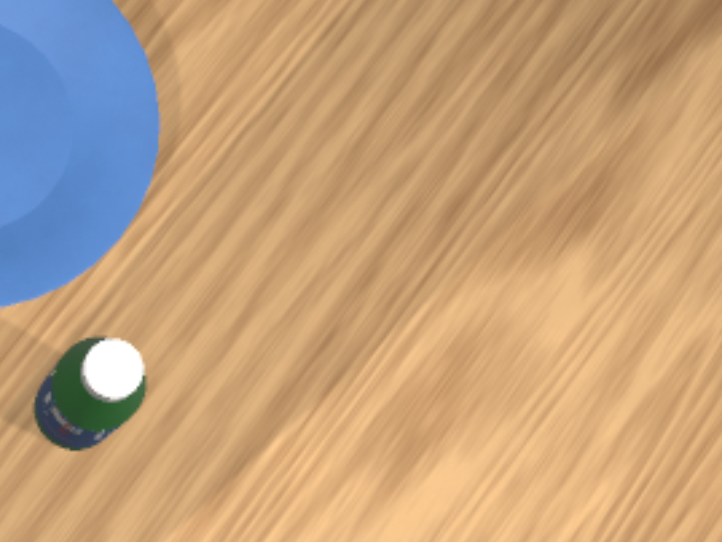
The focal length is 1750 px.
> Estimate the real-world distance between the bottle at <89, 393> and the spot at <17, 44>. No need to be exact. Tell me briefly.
Around 0.26 m.
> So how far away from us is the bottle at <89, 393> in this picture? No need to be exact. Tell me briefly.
Roughly 0.87 m from the viewpoint.
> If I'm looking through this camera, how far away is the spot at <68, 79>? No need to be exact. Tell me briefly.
The camera is 1.03 m from the spot at <68, 79>.
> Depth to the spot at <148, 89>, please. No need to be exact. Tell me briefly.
1.03 m, roughly.
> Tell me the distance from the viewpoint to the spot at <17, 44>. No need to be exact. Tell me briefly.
About 1.03 m.
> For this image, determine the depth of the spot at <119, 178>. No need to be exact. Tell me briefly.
Its depth is about 1.02 m.
